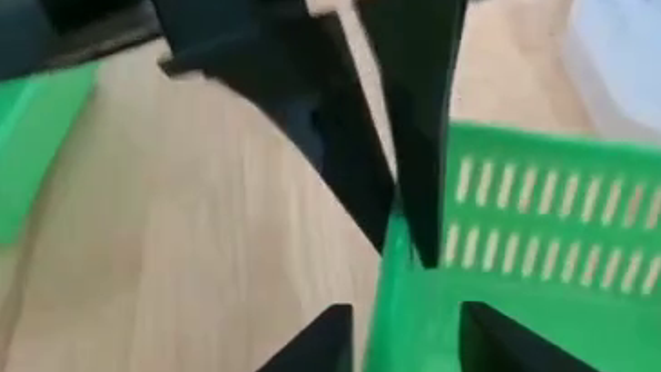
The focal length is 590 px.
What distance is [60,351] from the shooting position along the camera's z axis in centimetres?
22.9

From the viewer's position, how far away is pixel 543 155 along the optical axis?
0.20 m

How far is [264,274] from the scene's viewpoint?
261 millimetres

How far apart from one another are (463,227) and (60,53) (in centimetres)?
14.3

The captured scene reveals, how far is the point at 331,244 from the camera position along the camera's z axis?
0.903 feet

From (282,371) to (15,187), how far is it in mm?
217

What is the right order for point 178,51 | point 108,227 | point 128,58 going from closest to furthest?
point 178,51
point 108,227
point 128,58

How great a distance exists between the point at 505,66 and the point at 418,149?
0.27 m

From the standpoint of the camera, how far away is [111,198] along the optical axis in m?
0.28

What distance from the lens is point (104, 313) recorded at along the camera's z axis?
24.2 centimetres

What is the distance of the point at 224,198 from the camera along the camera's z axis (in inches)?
11.41

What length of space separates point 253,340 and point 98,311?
65 millimetres

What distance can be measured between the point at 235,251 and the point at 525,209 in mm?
130

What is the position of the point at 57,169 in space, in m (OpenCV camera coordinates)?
(-0.134, -0.008, 0.295)

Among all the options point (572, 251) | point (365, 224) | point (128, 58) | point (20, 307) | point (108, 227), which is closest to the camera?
point (365, 224)

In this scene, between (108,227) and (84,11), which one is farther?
(108,227)

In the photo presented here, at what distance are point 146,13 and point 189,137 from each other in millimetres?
180

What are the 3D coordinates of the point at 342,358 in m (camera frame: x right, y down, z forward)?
(0.002, 0.024, 0.081)

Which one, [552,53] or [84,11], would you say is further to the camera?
[552,53]

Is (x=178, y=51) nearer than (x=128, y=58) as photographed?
Yes

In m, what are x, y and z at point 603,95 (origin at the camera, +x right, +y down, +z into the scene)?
(0.161, -0.053, 0.346)

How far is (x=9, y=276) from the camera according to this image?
250mm

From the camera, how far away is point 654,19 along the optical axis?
301mm
